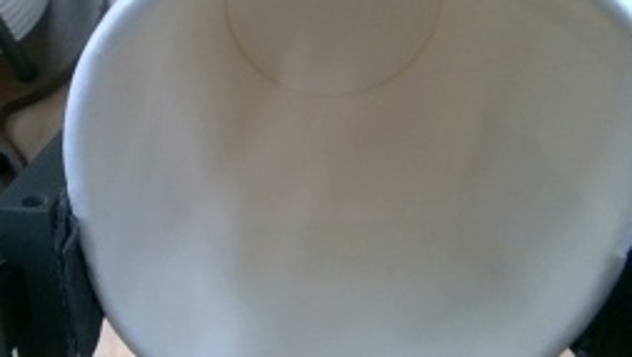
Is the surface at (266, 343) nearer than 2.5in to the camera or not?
No.
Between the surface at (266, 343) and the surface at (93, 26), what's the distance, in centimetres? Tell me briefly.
The straight-line distance between the surface at (266, 343) and the surface at (93, 26) is 17.2cm.
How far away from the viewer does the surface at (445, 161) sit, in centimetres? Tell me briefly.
The camera is separated from the surface at (445, 161) by 9.8cm.
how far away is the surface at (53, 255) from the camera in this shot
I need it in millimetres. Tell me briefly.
The z-distance from the camera to the surface at (53, 255) is 63mm.
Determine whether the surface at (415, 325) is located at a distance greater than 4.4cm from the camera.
Yes.
